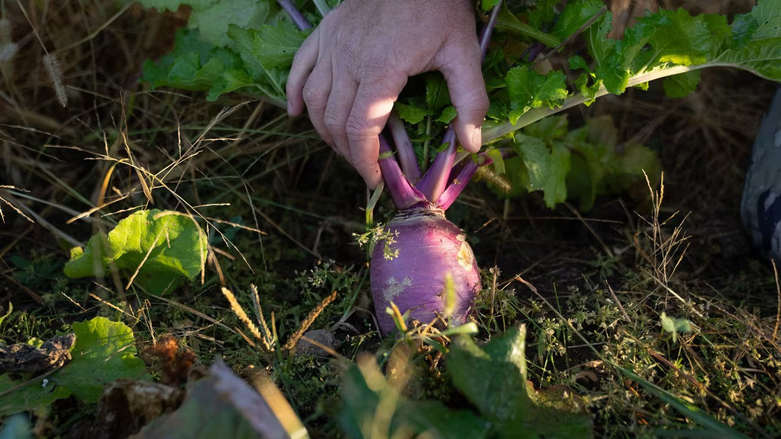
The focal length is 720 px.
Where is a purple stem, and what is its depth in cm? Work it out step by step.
Location: (465, 177)
Endpoints: (437, 202), (504, 148)
Size in the image = sqrt((504 - 437)^2 + (202 - 148)^2) = 86 px
True size: about 7.6 cm
Depth = focal length * true size / size in the image = 720 * 7.6 / 86 = 63.6 cm
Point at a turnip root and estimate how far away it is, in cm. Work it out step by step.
Location: (423, 268)
Endpoints: (386, 333), (441, 210)
Size in the image = sqrt((441 - 386)^2 + (333 - 210)^2) = 135 px
True size: about 10.8 cm
Depth = focal length * true size / size in the image = 720 * 10.8 / 135 = 57.6 cm
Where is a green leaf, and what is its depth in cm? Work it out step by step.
Location: (507, 389)
Endpoints: (454, 342), (589, 436)
Size in the image = sqrt((589 - 454)^2 + (436 - 342)^2) = 165 px
True size: about 10.5 cm
Depth = focal length * true size / size in the image = 720 * 10.5 / 165 = 45.8 cm
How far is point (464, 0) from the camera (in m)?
0.58
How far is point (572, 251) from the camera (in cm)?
70.5
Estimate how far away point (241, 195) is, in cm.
73.6
